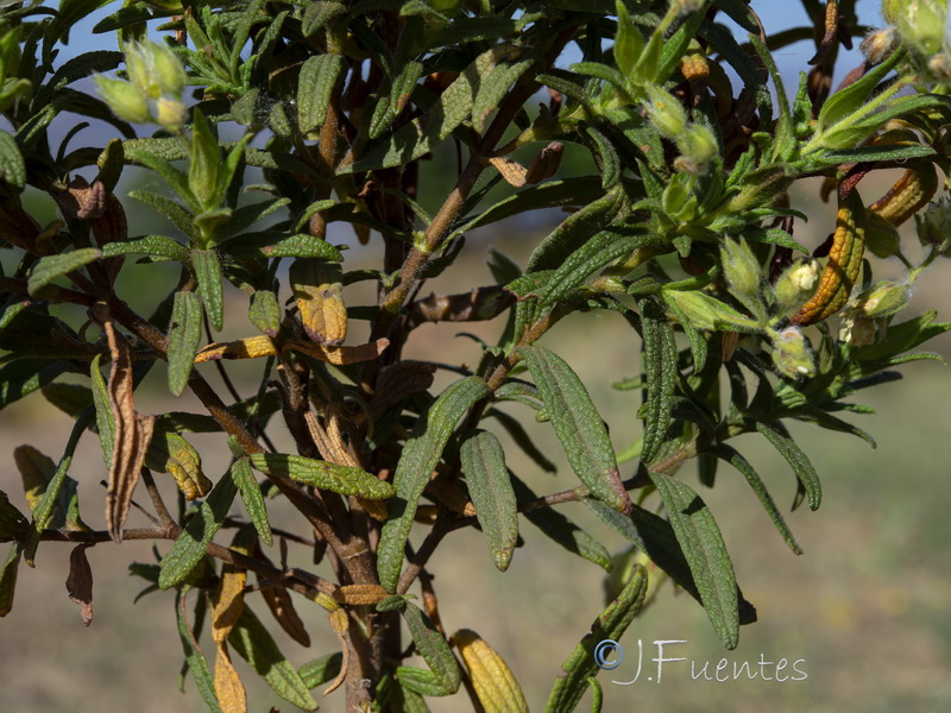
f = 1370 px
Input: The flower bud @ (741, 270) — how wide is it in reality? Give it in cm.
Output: 0.6 centimeters.
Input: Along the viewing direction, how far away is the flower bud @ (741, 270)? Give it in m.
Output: 0.238 meters.
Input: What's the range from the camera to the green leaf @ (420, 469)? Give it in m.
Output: 0.267 meters.
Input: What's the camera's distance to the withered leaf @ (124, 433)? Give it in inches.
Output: 9.6 inches.
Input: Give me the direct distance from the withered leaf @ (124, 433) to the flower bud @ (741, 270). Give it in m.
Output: 0.112 meters.
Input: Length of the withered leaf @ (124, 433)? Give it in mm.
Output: 39 millimeters.
